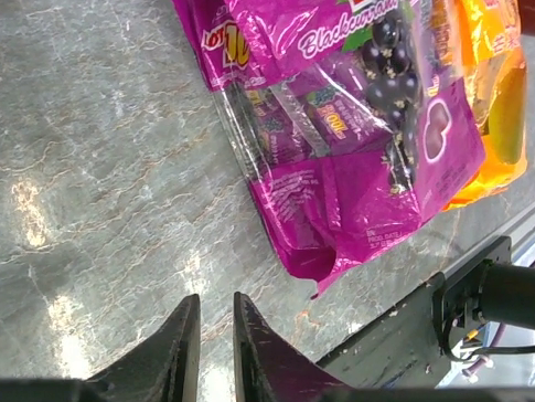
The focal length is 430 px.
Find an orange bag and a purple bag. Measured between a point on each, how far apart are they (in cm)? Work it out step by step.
Orange bag: at (487, 7), depth ≈ 26.3 cm
Purple bag: at (348, 117), depth ≈ 19.3 cm
Gap in the image plane ≈ 14.0 cm
Depth gap = 26.3 - 19.3 = 7.0 cm
Straight-line distance = sqrt(gap in the image plane^2 + depth gap^2) = sqrt(14.0^2 + 7.0^2) = 15.7 cm
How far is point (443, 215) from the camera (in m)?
0.406
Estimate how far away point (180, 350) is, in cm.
9.6
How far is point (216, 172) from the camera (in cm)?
21.8
